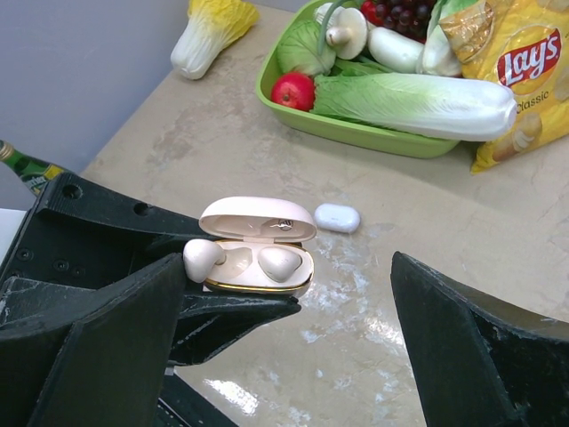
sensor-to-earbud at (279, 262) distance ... 15 cm.
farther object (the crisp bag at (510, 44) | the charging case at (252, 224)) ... The crisp bag.
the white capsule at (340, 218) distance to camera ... 50 cm.
